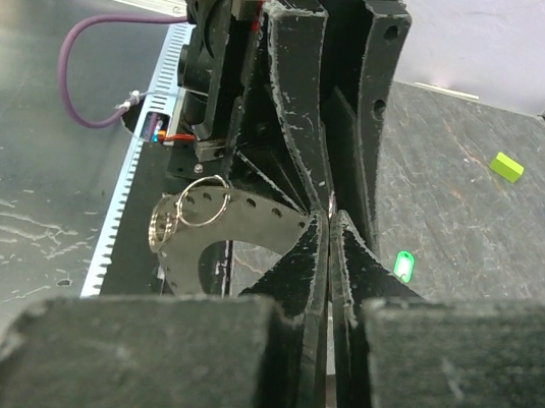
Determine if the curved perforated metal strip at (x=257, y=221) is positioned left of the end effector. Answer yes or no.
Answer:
yes
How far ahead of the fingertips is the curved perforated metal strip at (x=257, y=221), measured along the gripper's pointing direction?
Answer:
25 mm in the pointing direction.
